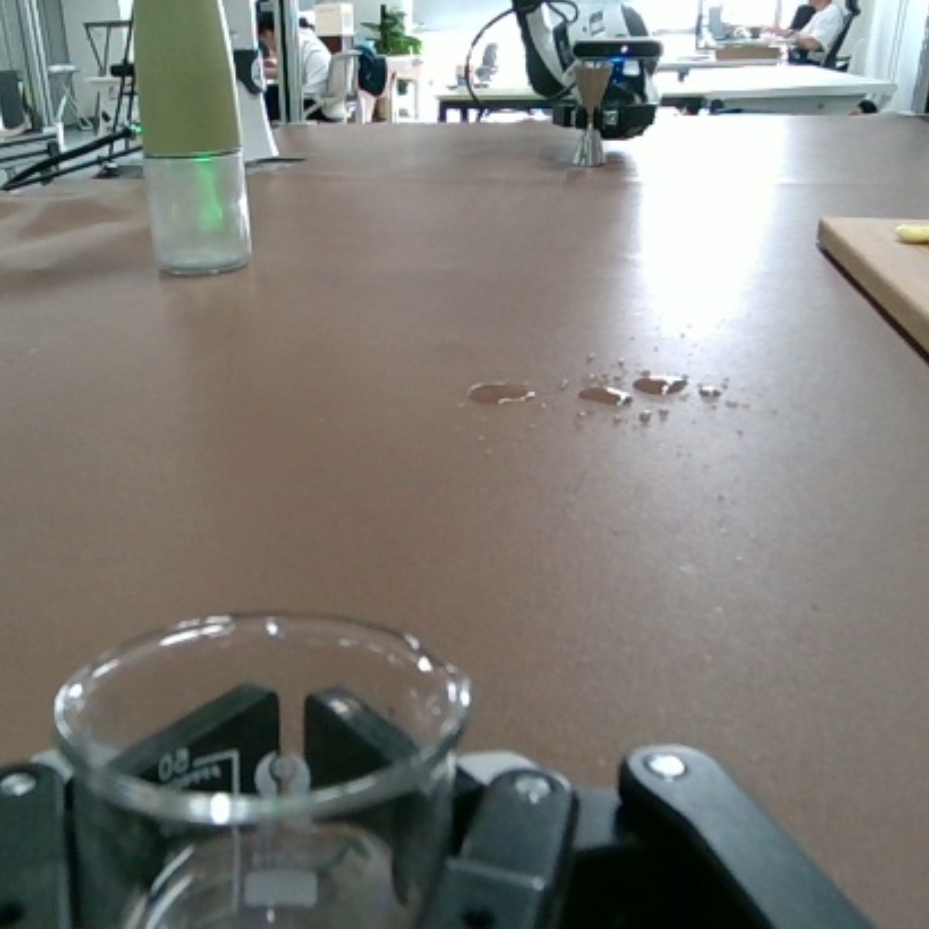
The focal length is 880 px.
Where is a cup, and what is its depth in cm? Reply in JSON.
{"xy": [259, 760], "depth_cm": 13.0}
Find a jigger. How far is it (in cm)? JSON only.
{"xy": [592, 73], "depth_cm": 105.5}
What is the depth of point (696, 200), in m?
0.840
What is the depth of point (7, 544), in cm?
28.7
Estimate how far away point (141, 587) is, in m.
0.262
